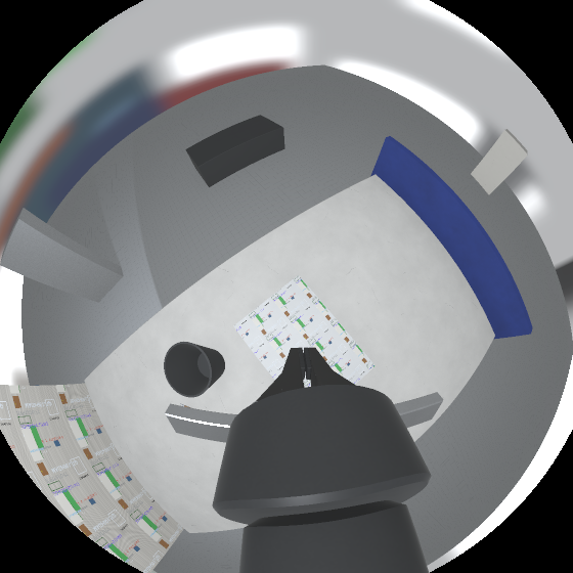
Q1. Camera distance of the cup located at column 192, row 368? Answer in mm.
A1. 310 mm from the camera.

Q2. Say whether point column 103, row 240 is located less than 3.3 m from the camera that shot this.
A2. yes

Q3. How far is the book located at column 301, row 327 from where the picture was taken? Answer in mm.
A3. 329 mm from the camera.

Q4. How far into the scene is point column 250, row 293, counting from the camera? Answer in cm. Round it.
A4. Maybe 36 cm.

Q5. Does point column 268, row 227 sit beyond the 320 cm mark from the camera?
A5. no

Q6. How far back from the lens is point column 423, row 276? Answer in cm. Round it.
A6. 36 cm or so.

